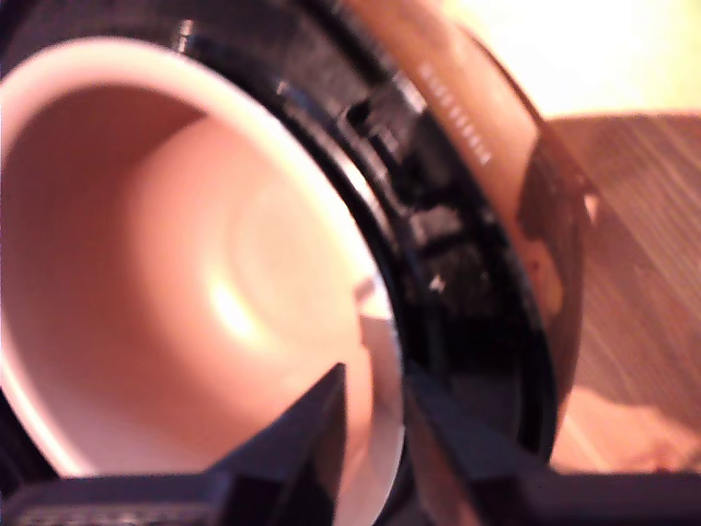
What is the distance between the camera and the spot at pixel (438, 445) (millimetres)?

90 mm

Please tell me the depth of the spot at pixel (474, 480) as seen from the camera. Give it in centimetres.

7.2 cm

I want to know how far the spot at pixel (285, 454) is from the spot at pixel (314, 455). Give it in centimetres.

0.7 cm

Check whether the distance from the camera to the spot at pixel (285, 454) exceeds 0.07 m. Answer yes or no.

Yes

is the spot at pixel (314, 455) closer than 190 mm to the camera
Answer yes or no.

Yes

